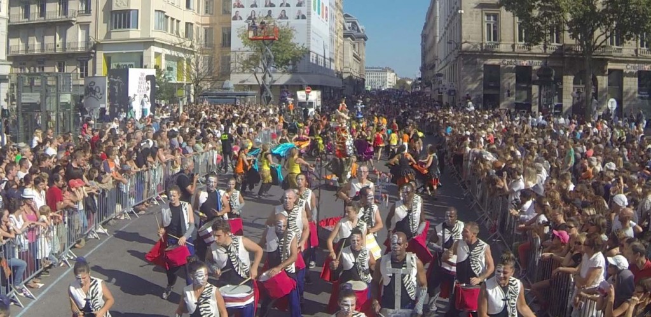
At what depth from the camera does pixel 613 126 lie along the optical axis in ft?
91.0

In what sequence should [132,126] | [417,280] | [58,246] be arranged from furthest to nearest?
[132,126]
[58,246]
[417,280]

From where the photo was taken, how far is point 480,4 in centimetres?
5131

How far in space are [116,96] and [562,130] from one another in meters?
17.6

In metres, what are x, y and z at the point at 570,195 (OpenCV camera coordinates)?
(3.79, 0.58, 10.91)

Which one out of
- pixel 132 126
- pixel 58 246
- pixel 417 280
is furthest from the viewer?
pixel 132 126

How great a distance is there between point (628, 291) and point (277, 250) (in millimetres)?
3688

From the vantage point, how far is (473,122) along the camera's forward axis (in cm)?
2733

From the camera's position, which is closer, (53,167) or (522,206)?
(522,206)

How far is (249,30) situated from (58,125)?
95.2 ft

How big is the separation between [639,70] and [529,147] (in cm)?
3939

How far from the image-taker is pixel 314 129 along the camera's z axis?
25.5 m

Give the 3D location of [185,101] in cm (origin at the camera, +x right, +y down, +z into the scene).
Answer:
(-1090, -447, 5506)

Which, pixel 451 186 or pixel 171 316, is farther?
pixel 451 186

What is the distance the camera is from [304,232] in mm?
8727

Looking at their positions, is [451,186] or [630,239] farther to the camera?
[451,186]

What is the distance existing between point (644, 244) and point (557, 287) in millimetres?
1066

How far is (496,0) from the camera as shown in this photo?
51094mm

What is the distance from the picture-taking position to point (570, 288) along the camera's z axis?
25.2 ft

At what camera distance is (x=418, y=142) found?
18.0 metres

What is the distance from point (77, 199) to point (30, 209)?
1652 millimetres

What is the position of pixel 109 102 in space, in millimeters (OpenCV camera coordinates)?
(-9102, -2359, 29734)

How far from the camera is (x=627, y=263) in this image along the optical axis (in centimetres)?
721
